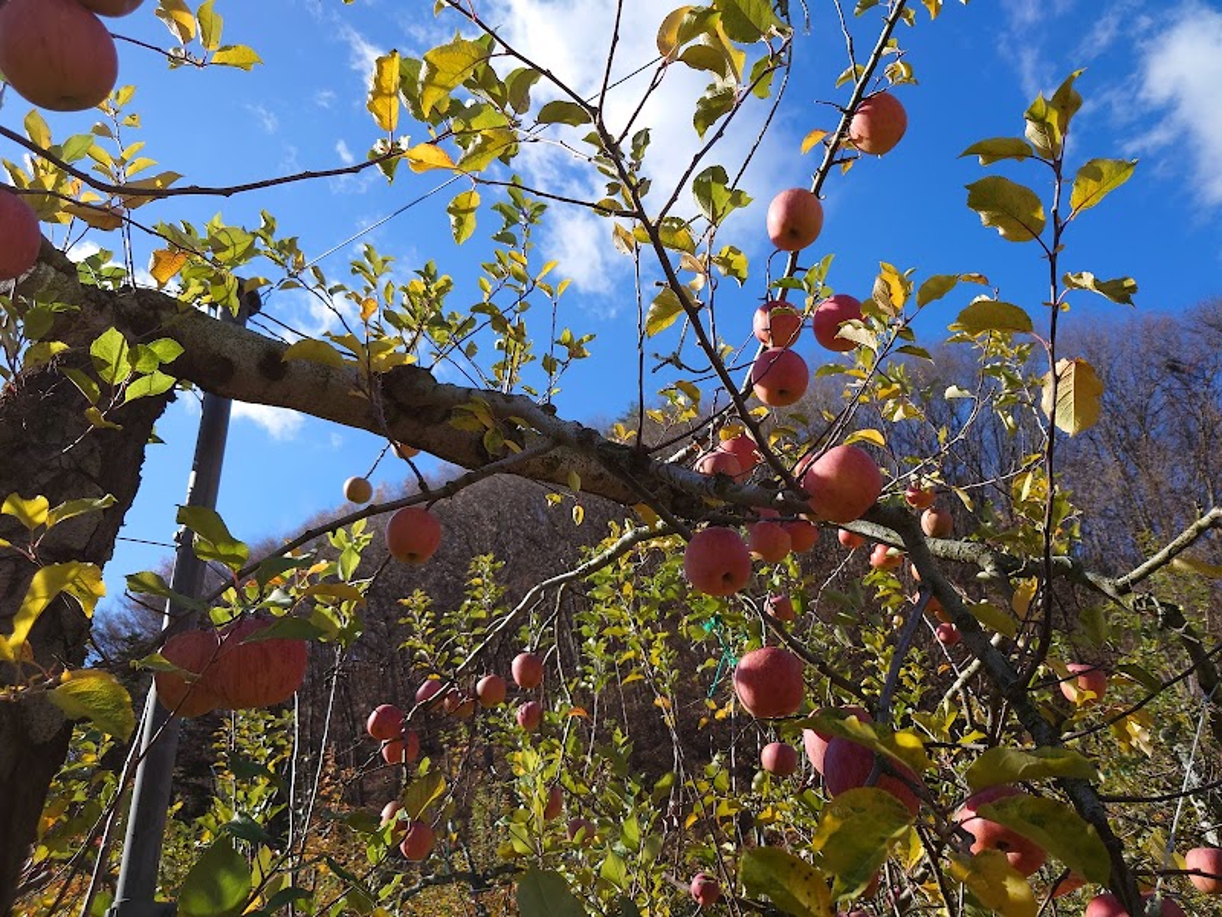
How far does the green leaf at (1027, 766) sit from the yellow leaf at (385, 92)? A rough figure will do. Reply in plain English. It's about 773mm.
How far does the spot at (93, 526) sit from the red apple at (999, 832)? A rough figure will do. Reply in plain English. It's about 1108mm.
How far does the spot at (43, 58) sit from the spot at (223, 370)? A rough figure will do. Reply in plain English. It's about 591mm.
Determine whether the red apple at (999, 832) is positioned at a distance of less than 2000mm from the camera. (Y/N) Y
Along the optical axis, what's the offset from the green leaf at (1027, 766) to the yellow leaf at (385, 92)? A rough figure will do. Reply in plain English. Just about 367mm.
